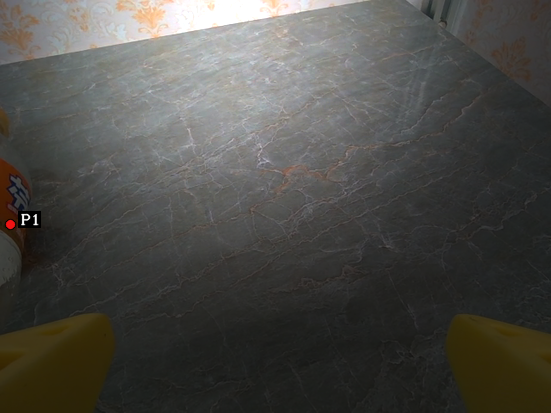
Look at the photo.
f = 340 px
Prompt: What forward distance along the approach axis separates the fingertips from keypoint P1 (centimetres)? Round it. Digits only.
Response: 8

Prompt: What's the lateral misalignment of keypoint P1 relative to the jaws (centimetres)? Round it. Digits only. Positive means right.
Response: -14

